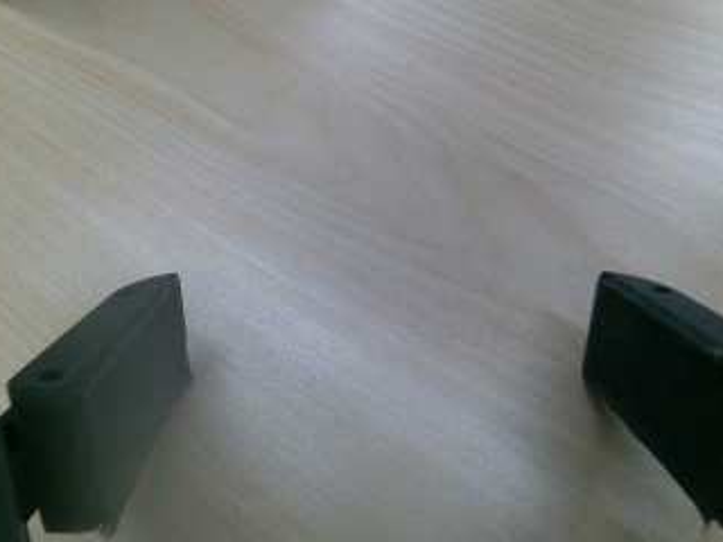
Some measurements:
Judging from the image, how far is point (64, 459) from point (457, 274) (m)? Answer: I'd say 0.083 m.
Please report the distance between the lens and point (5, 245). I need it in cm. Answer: Its depth is about 11.2 cm.
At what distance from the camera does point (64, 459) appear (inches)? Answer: About 2.3 in.
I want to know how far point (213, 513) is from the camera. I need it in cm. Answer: The camera is 8.8 cm from point (213, 513).
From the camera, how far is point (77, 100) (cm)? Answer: Roughly 13.5 cm.
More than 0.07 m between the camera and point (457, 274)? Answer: yes
